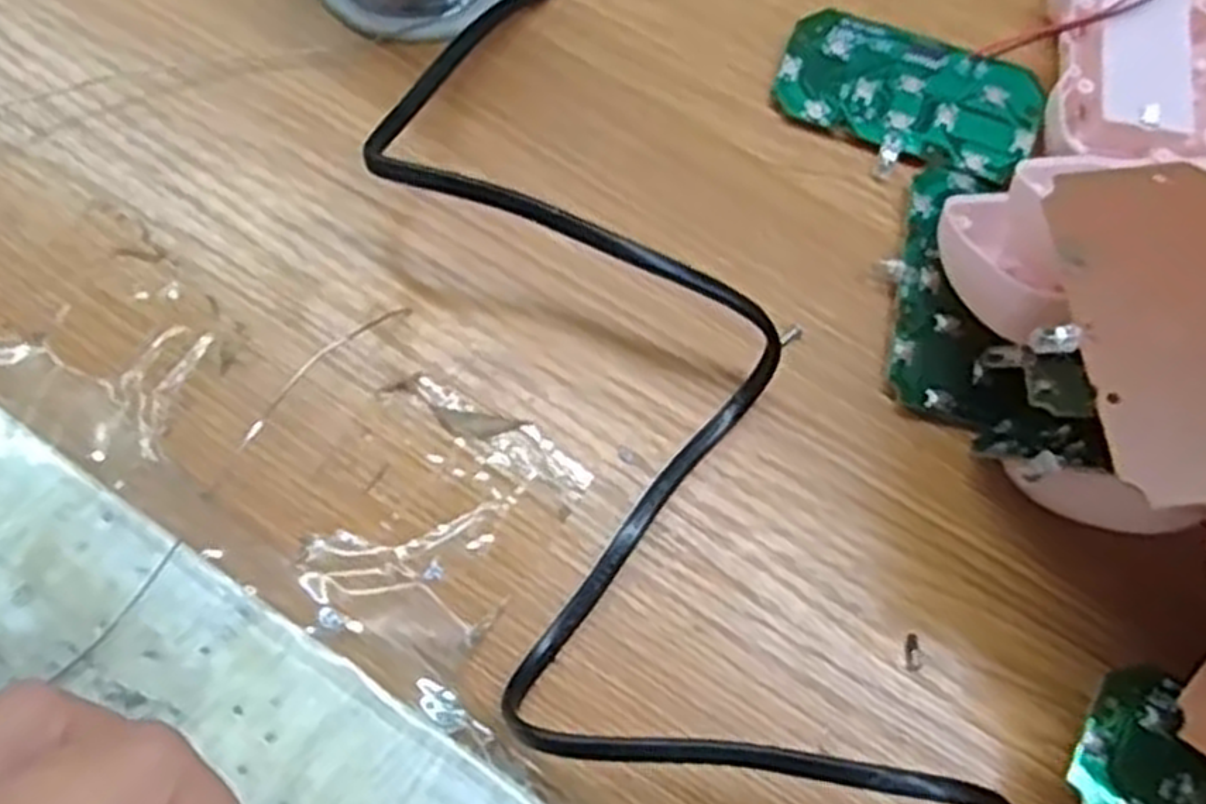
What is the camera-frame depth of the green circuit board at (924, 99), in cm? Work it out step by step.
Edge pixels: (780, 62), (1038, 138)
True size across the view ≈ 7.7 cm
Size in the image = √((1038 - 780)² + (138 - 62)²) = 269 px
Focal length ≈ 1060 px
Depth = focal length × true size / size in the image = 1060 × 7.7 / 269 = 30.3 cm
